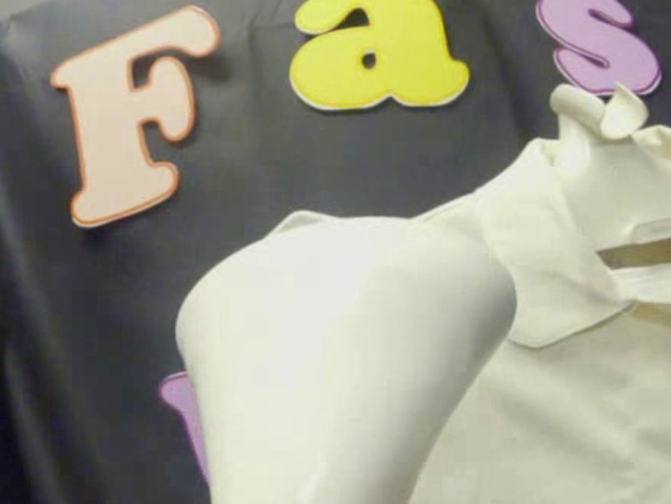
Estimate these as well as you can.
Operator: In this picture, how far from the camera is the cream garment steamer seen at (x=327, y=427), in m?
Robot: 0.102
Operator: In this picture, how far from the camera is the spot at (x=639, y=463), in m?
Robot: 0.246
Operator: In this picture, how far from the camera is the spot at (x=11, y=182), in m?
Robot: 0.629
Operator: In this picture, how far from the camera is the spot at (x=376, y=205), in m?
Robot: 0.613
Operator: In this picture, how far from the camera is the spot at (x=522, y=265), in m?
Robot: 0.271
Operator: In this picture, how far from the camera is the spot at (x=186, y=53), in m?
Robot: 0.636
